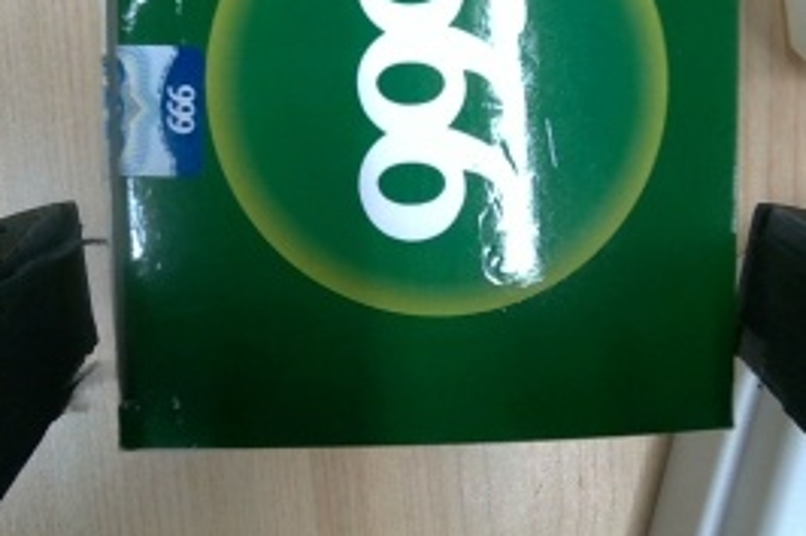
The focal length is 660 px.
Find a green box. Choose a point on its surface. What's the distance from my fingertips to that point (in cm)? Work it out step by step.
Where the fingertips would meet: at (408, 225), depth ≈ 11.2 cm
Green box: at (422, 74), depth ≈ 7.7 cm
Forward = object depth − fingertip depth = 7.7 − 11.2 = -3.5 cm
Right of the fingertips ≈ -0.1 cm
Down from the fingertips ≈ -2.0 cm
Distance = √(forward² + right² + down²) = √((-3.5)² + (-0.1)² + (-2.0)²) = 4.0 cm
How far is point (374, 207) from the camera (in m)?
0.077
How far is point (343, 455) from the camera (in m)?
0.155
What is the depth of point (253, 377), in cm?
7.8
